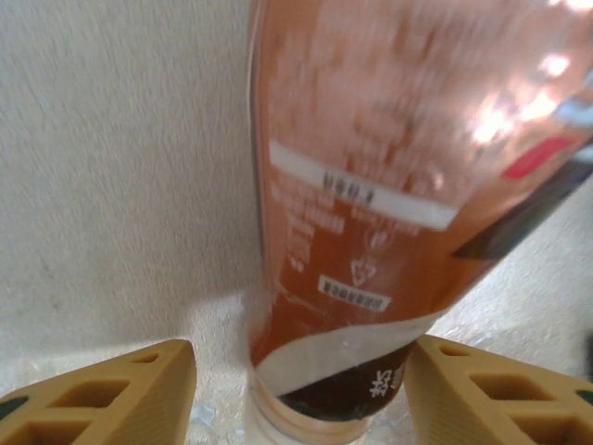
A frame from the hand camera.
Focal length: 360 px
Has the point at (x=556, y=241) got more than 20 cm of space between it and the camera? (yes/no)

no

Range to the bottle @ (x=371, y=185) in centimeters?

~5 cm

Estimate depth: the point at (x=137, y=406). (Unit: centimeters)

~6 cm

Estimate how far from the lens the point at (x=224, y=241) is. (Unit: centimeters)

~10 cm

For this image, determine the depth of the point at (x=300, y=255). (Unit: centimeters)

~6 cm

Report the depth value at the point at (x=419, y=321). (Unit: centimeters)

~7 cm

